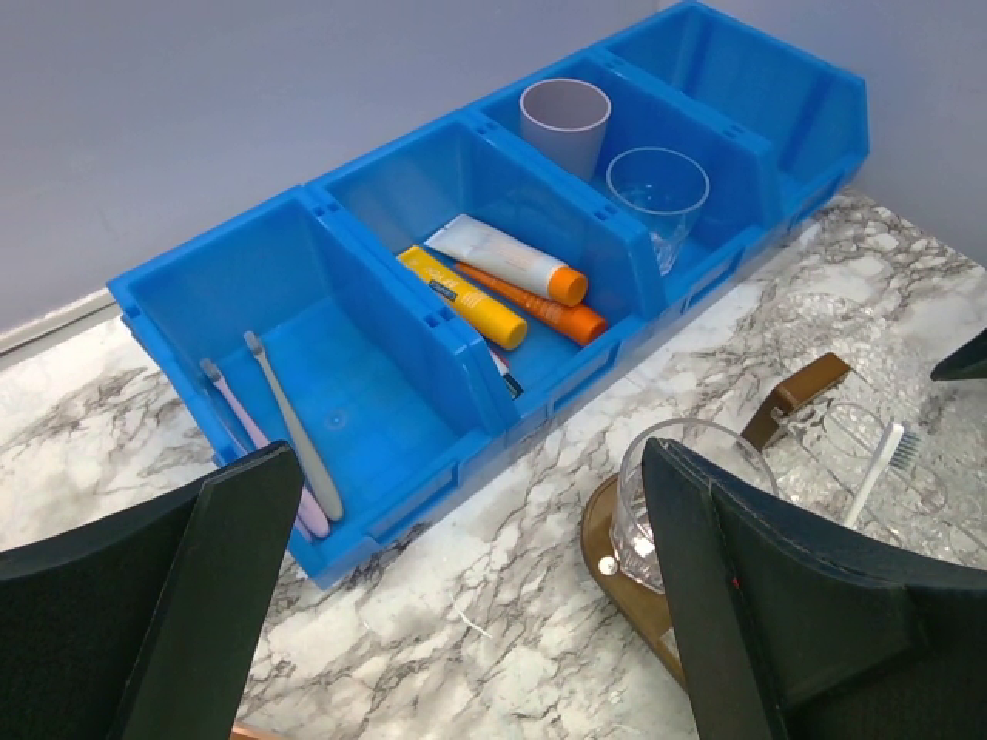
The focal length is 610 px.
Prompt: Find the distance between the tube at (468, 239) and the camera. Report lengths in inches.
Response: That's 21.3 in.

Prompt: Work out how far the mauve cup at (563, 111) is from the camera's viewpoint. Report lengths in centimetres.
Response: It's 55.0 cm away.

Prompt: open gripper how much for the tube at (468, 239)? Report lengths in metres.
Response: That'd be about 0.035 m.

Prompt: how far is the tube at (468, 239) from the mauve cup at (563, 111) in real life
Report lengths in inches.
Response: Looks like 5.8 in.

